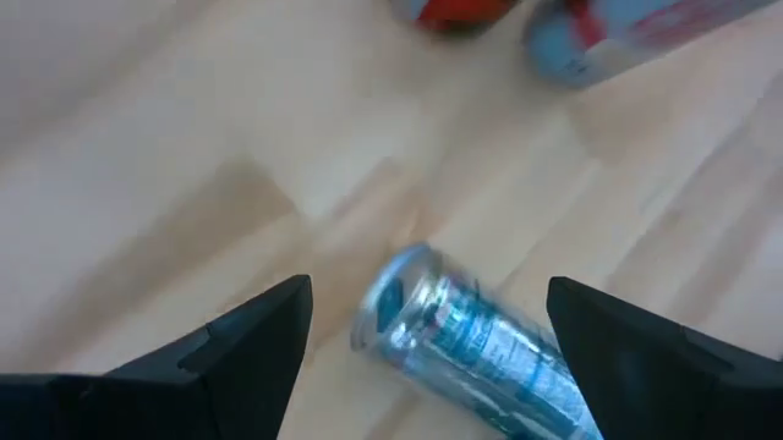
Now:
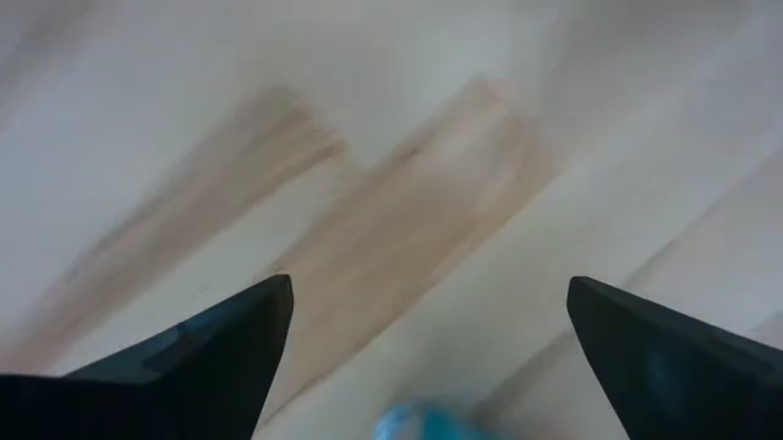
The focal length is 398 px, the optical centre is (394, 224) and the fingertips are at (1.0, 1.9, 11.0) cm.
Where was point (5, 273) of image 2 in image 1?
out of view
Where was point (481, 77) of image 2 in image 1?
[388, 157]
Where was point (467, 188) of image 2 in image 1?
[384, 235]
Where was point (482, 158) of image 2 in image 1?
[393, 213]
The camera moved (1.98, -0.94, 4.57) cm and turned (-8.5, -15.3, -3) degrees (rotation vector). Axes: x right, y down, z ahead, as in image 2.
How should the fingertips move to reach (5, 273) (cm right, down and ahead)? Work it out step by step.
Same point in image 1: out of view, so can't triangulate
Estimated depth ≈ 13.2 cm
Right of the camera ≈ -13.1 cm
Down from the camera ≈ 1.7 cm
Offset = (right, down, depth) - fingertips = (-13.1, 1.7, 13.2) - (1.0, 1.9, 11.0) = (-14.1, -0.2, 2.2) cm
Between the fingers? no
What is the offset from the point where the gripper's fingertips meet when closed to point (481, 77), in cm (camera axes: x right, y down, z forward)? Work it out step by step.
Same point in image 1: (388, 157)
Lens distortion: small
Corrected for the turn = (388, 157) rotated by (8.5, 15.3, 3) degrees = (504, 93)
Disparity in x = 504 - 481 = 23 px
Pixels from centre = 504 - 394 = 110 px
Depth = (focal length × move right - pixels from centre × move ahead) / disparity = (398 × 1.98 - 110 × 4.57) / 23 = (788.04 - 502.7) / 23 = 285.34 / 23 = 12.4 cm
Right of the camera = (x - centre x) × depth / focal length = (481 - 394) × 12.4 / 398 = 2.7 cm
Down from the camera = (y - centre y) × depth / focal length = (77 - 224) × 12.4 / 398 = -4.6 cm
Offset = (right, down, depth) - fingertips = (2.7, -4.6, 12.4) - (1.0, 1.9, 11.0) = (1.7, -6.5, 1.4) cm
Between the fingers? no
